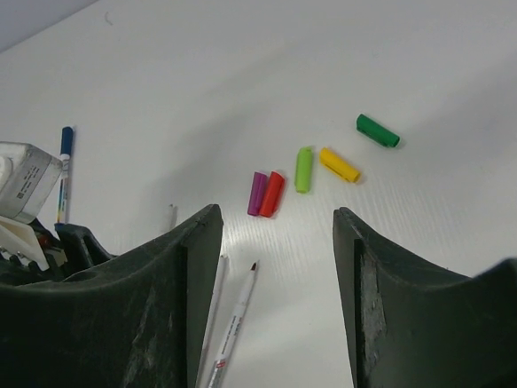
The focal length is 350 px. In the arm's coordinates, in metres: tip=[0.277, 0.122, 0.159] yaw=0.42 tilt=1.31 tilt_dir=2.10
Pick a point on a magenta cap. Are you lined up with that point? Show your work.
Magenta cap: at (259, 181)
Spot straight below the gripper: (354, 262)
Error right in the image ≈ -0.082 m
Error up in the image ≈ 0.077 m
Image right, in the arm's axes = (cos(yaw), sin(yaw)) = (cos(0.42), sin(0.42)) = (0.913, 0.408)
Image up, in the arm's axes = (-sin(yaw), cos(yaw)) = (-0.408, 0.913)
Move = error right * image right + error up * image up = -0.082 * (0.913, 0.408) + 0.077 * (-0.408, 0.913) = (-0.106, 0.037) m
Goal = tip + move = (0.277, 0.122) + (-0.106, 0.037) = (0.171, 0.159) m
Distance to move = sqrt((-0.106)^2 + 0.037^2) = 0.112 m
Lined up (within 0.02 m)? 0.112 >= 0.02, so no
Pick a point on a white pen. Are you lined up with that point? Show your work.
White pen: at (233, 328)
Spot straight below the gripper: (354, 262)
Error right in the image ≈ -0.102 m
Error up in the image ≈ -0.049 m
Image right, in the arm's axes = (cos(yaw), sin(yaw)) = (cos(0.42), sin(0.42)) = (0.913, 0.408)
Image up, in the arm's axes = (-sin(yaw), cos(yaw)) = (-0.408, 0.913)
Move = error right * image right + error up * image up = -0.102 * (0.913, 0.408) + (-0.049) * (-0.408, 0.913) = (-0.073, -0.086) m
Goal = tip + move = (0.277, 0.122) + (-0.073, -0.086) = (0.204, 0.036) m
Distance to move = sqrt((-0.073)^2 + (-0.086)^2) = 0.113 m
Lined up (within 0.02 m)? 0.113 >= 0.02, so no
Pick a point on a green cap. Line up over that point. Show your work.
Green cap: at (367, 126)
Spot straight below the gripper: (354, 262)
Error right in the image ≈ 0.022 m
Error up in the image ≈ 0.116 m
Image right, in the arm's axes = (cos(yaw), sin(yaw)) = (cos(0.42), sin(0.42)) = (0.913, 0.408)
Image up, in the arm's axes = (-sin(yaw), cos(yaw)) = (-0.408, 0.913)
Move = error right * image right + error up * image up = 0.022 * (0.913, 0.408) + 0.116 * (-0.408, 0.913) = (-0.027, 0.115) m
Goal = tip + move = (0.277, 0.122) + (-0.027, 0.115) = (0.250, 0.237) m
Distance to move = sqrt((-0.027)^2 + 0.115^2) = 0.118 m
Lined up to begin with (within 0.02 m)? 0.118 >= 0.02, so no
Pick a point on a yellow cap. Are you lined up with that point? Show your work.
Yellow cap: at (330, 159)
Spot straight below the gripper: (354, 262)
Error right in the image ≈ -0.013 m
Error up in the image ≈ 0.089 m
Image right, in the arm's axes = (cos(yaw), sin(yaw)) = (cos(0.42), sin(0.42)) = (0.913, 0.408)
Image up, in the arm's axes = (-sin(yaw), cos(yaw)) = (-0.408, 0.913)
Move = error right * image right + error up * image up = -0.013 * (0.913, 0.408) + 0.089 * (-0.408, 0.913) = (-0.048, 0.076) m
Goal = tip + move = (0.277, 0.122) + (-0.048, 0.076) = (0.229, 0.198) m
Distance to move = sqrt((-0.048)^2 + 0.076^2) = 0.090 m
Lined up (within 0.02 m)? 0.090 >= 0.02, so no
